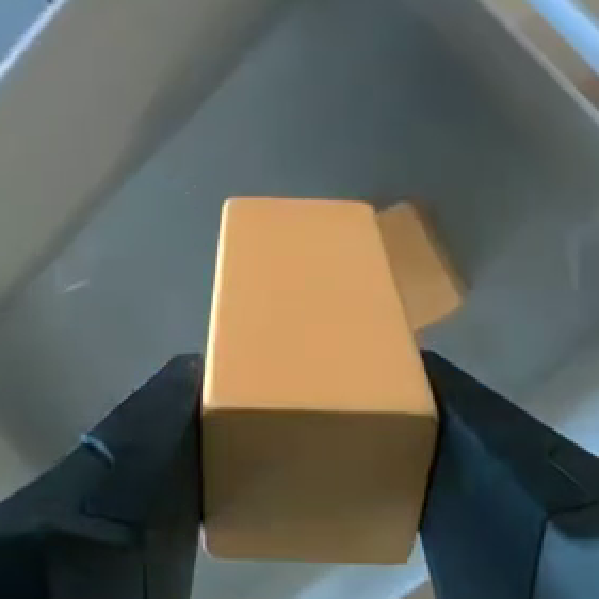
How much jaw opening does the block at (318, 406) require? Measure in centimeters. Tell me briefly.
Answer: Approximately 2.9 centimetres.
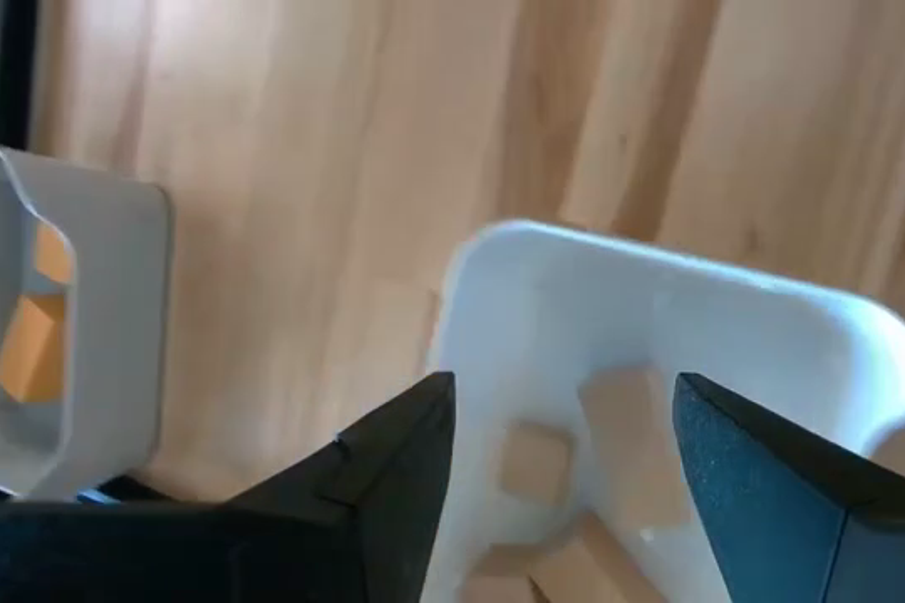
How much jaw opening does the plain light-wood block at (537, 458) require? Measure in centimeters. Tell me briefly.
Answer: Approximately 3.3 centimetres.
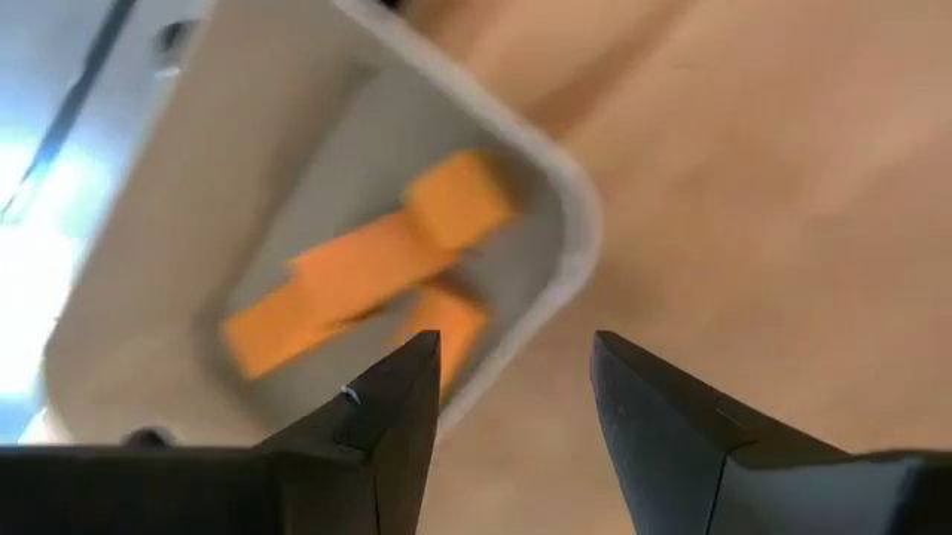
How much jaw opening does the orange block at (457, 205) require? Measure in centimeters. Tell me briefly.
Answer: Approximately 3.3 centimetres.
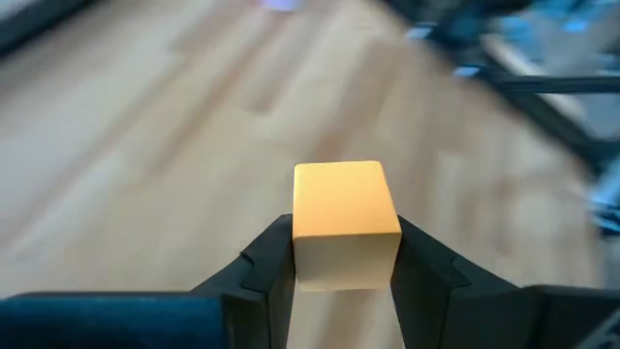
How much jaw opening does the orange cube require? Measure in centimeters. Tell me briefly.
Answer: Approximately 3.0 centimetres.
